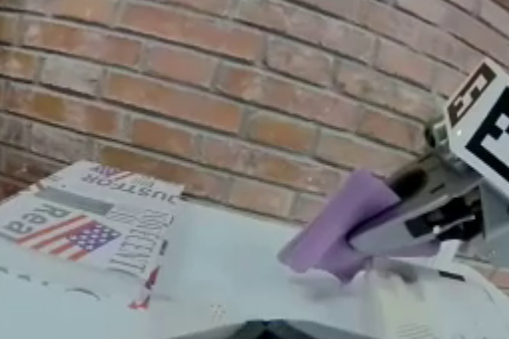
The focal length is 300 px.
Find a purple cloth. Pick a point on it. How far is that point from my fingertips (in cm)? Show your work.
Where the fingertips would meet: at (280, 314), depth ≈ 11.0 cm
Purple cloth: at (318, 246), depth ≈ 27.0 cm
Ahead = object depth - fingertip depth = 27.0 - 11.0 = 16.0 cm
Right of the fingertips ≈ 4.5 cm
Down from the fingertips ≈ 1.2 cm
Distance = √(ahead² + right² + down²) = √(16.0² + 4.5² + 1.2²) = 16.7 cm
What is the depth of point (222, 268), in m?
0.338
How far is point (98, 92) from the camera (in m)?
0.454
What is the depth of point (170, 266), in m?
0.311
